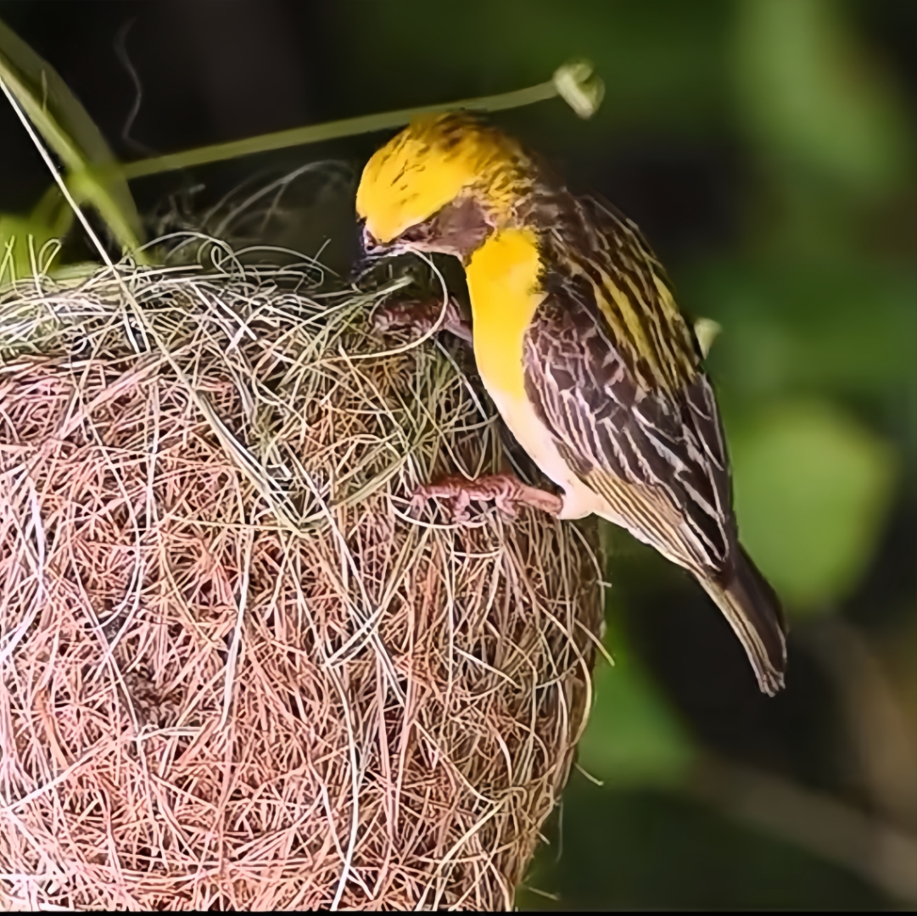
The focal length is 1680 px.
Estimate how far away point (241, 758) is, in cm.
31.7
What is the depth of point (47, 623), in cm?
31.1
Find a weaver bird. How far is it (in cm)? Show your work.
Location: (577, 358)
Opposite edges: (416, 120), (783, 669)
Size in pixels = sqrt((783 - 416)**2 + (669 - 120)**2) = 660 px
Actual size ~ 12.6 cm
Distance = focal length * actual size / size in pixels = 1680 * 12.6 / 660 = 32.1 cm
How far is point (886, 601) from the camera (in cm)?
47.7
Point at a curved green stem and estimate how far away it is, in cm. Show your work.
Location: (327, 131)
Opposite edges: (122, 171), (555, 87)
Size in pixels = sqrt((555 - 122)**2 + (171 - 87)**2) = 441 px
Actual size ~ 9.5 cm
Distance = focal length * actual size / size in pixels = 1680 * 9.5 / 441 = 36.2 cm
